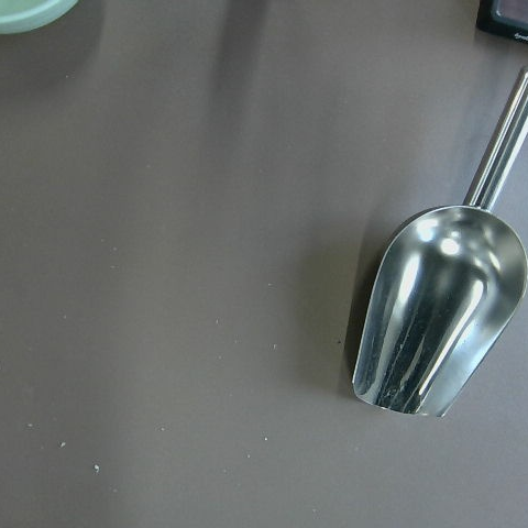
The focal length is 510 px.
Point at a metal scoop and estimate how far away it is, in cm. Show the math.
Location: (448, 290)
Opposite edges: (423, 213), (526, 282)
Apparent span = sqrt((526 - 423)^2 + (282 - 213)^2) = 124 px
Physical span: about 8.2 cm
Distance from the camera = focal length * physical span / apparent span = 510 * 8.2 / 124 = 33.7 cm
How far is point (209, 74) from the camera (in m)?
0.342
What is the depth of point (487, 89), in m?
0.368
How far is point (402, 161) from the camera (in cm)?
36.0
